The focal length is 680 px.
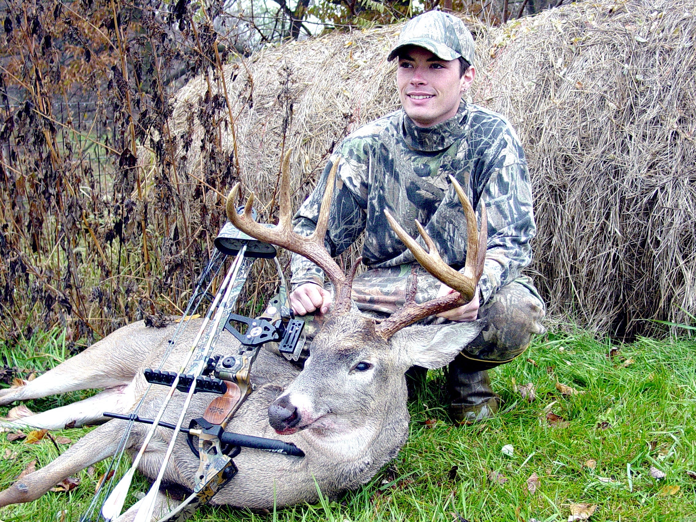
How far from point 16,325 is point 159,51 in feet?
6.80

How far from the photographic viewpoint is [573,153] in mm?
5035

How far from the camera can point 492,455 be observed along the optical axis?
132 inches

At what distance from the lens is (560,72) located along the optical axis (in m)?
5.34

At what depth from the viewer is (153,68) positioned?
419cm

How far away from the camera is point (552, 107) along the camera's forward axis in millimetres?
5152

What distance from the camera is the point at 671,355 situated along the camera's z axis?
435 cm

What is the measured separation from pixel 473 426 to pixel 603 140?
2.52 m

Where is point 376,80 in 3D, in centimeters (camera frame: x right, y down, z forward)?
(24, -149, 561)

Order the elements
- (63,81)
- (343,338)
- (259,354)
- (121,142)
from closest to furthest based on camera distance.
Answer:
(343,338), (259,354), (121,142), (63,81)

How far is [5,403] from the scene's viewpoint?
390cm

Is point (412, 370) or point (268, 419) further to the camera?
point (412, 370)

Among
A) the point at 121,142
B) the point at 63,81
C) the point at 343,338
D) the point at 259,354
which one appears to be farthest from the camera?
the point at 63,81

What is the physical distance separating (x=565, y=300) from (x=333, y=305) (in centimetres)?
271

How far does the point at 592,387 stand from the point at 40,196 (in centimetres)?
362

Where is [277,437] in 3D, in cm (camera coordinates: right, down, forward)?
(-31, 76, 294)

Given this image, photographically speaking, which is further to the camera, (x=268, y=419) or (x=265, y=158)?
(x=265, y=158)

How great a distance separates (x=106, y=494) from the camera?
2574 millimetres

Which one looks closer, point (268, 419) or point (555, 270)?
point (268, 419)

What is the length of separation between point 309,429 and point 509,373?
1.80 metres

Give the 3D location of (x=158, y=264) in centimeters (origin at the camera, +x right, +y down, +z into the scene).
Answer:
(-132, 3, 472)

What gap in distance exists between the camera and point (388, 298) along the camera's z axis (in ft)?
12.1

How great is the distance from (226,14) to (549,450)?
322 cm
